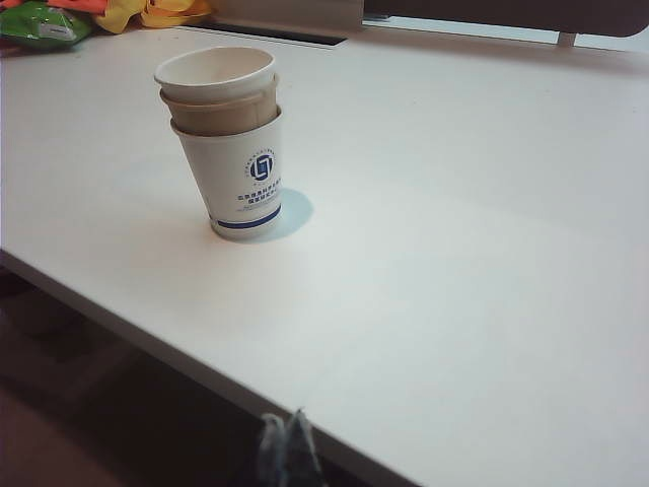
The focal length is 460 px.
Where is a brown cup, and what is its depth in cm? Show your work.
Position in the image: (237, 116)
Endpoints: (173, 115), (274, 103)
Apparent size = √((274 - 173)² + (115 - 103)²) = 102 px
True size ≈ 6.2 cm
Distance = focal length · true size / apparent size = 460 · 6.2 / 102 = 28.0 cm
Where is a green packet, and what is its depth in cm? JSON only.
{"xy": [32, 24], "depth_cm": 75.8}
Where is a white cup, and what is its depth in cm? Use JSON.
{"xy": [235, 167], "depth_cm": 30.0}
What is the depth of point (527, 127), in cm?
47.5
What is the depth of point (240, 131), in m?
0.285
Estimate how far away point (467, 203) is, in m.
0.367
